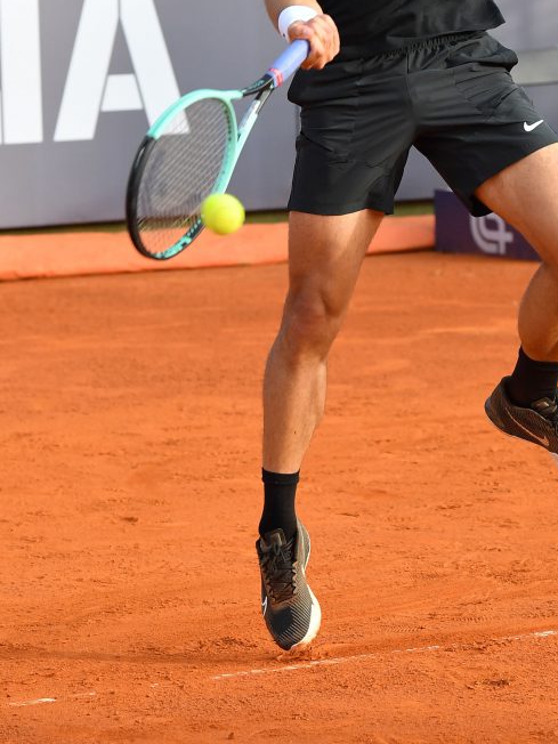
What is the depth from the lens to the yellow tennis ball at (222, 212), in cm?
655.1
